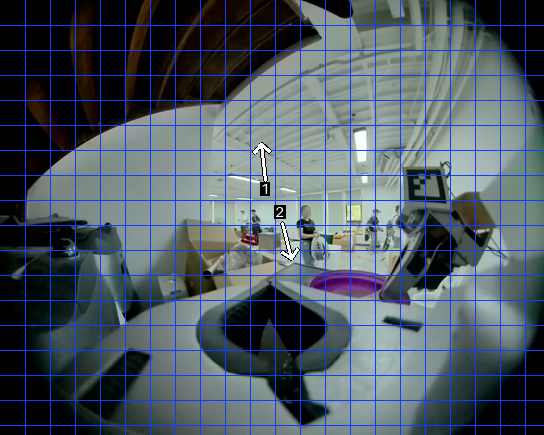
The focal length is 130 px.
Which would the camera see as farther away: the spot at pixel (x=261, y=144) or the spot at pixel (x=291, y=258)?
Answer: spot at pixel (x=291, y=258)
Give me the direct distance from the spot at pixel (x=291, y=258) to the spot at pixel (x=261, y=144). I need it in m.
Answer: 2.86
